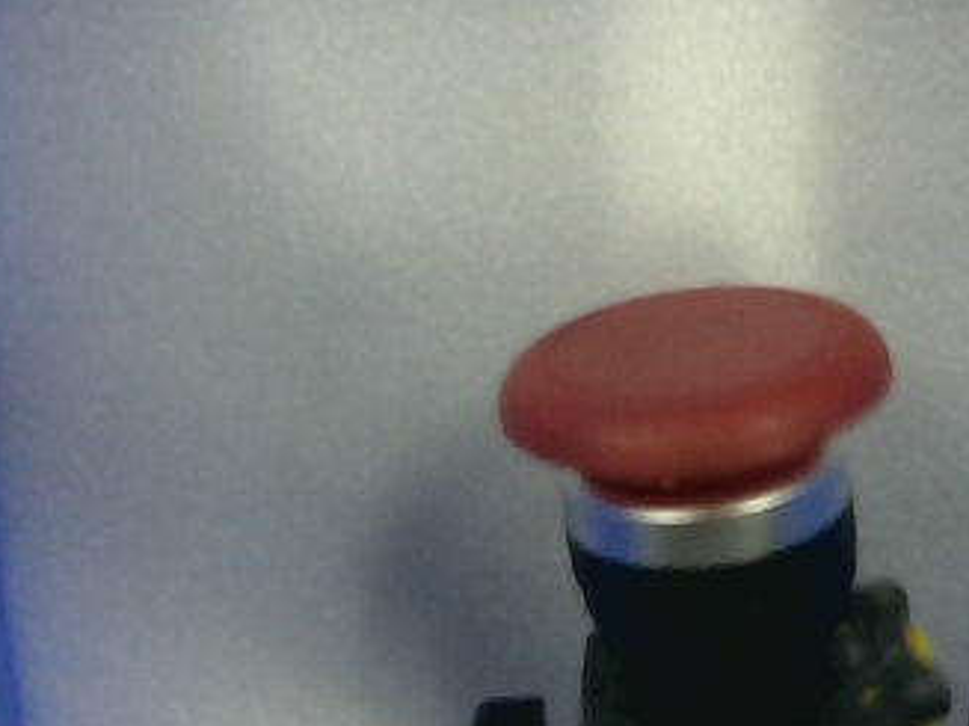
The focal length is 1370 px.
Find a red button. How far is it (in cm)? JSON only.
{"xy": [680, 398], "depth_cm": 12.9}
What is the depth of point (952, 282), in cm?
15.9
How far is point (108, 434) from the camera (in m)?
0.16
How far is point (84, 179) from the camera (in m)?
0.15
